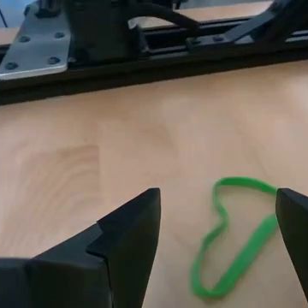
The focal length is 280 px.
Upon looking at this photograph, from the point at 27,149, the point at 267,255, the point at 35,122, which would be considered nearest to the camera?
the point at 267,255

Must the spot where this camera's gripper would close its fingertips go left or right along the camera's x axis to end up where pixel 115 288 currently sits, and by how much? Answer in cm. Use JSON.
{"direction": "left", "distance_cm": 3.5}

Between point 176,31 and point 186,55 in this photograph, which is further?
point 176,31

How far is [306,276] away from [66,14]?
8.57 inches

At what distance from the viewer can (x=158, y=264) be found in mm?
124

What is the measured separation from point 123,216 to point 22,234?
0.091 m

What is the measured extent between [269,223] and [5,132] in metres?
0.186

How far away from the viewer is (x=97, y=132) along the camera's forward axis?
0.198m

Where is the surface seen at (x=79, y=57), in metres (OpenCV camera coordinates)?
(-0.058, -0.077, 0.231)

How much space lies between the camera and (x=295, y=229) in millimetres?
86

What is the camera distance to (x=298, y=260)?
8.4 cm

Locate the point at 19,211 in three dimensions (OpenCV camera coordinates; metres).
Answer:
(-0.070, 0.031, 0.158)

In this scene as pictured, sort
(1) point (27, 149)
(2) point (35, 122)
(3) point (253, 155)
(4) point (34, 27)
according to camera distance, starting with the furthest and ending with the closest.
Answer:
1. (4) point (34, 27)
2. (2) point (35, 122)
3. (1) point (27, 149)
4. (3) point (253, 155)

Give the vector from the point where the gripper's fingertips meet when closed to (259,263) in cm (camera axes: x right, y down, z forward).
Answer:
(2.0, 2.8, 0.9)

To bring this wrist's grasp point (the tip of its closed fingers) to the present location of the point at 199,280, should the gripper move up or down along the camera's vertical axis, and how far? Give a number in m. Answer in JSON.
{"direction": "down", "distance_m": 0.034}

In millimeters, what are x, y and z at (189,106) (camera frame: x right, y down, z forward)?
(27, -36, 208)

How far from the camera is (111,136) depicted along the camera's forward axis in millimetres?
193

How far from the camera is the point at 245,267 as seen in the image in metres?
0.116

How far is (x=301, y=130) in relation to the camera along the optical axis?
17.3 centimetres

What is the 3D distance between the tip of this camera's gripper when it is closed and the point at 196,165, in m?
0.059

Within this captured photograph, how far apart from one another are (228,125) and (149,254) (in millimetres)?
123

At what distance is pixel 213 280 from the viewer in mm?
114

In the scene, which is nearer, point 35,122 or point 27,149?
point 27,149

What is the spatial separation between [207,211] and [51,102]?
0.159 meters

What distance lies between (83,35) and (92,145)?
0.087 metres

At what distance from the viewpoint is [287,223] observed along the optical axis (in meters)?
0.092

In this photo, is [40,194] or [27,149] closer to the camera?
[40,194]
